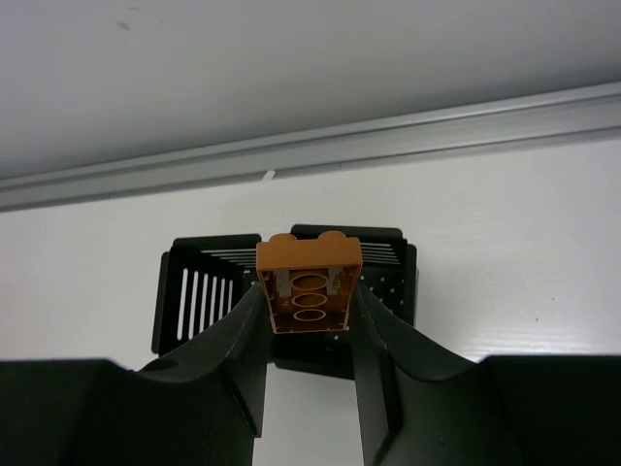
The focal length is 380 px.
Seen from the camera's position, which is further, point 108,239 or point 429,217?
point 108,239

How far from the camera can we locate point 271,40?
10.97 inches

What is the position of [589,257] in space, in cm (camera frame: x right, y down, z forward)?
(19.9, 1.5, 27.6)

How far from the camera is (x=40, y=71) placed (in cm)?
31.0

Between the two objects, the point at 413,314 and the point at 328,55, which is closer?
the point at 413,314

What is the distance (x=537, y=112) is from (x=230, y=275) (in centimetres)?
29.3

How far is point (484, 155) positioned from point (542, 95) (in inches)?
2.62

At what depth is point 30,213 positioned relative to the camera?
0.47 m

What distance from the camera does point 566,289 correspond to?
27.6cm

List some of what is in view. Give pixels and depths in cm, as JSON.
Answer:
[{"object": "small orange brick", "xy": [310, 282], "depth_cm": 12.7}]

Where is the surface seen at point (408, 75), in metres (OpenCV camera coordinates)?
(0.076, -0.136, 0.318)

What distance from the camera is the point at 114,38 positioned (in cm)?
27.6

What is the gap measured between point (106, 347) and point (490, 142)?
41.5cm

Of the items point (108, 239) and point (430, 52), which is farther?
point (108, 239)

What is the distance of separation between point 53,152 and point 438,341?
47.0cm

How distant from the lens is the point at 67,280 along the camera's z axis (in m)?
0.42

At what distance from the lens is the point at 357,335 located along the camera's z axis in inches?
4.95

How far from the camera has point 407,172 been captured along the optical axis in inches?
13.24
